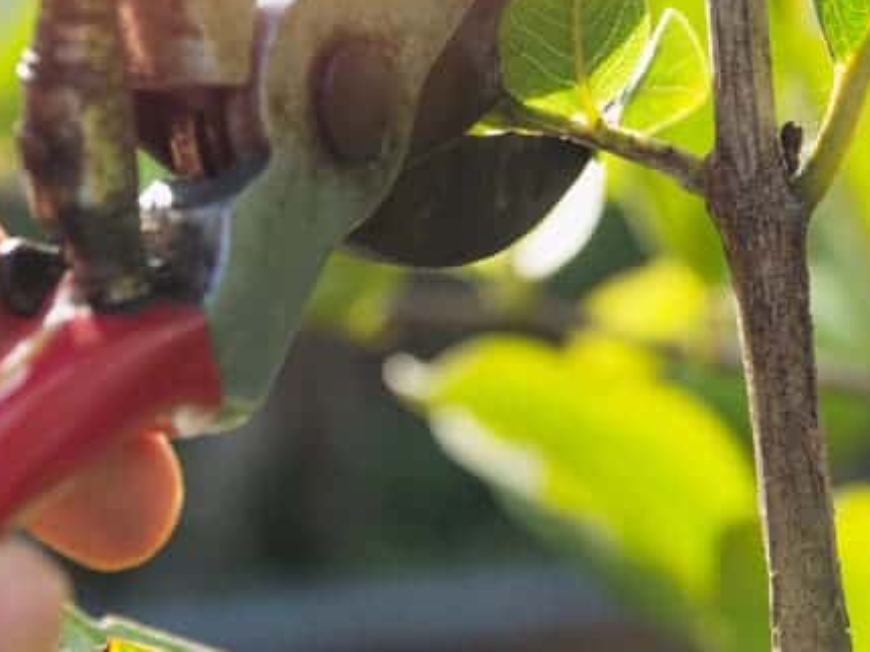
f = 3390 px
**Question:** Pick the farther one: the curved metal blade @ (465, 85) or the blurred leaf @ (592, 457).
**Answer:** blurred leaf

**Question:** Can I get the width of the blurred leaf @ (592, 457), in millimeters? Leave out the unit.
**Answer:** 28

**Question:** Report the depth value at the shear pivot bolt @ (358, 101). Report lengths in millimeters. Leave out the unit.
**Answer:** 371

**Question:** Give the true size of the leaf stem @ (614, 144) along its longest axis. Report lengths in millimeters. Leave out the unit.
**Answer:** 24

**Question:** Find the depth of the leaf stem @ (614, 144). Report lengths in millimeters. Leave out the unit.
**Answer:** 380

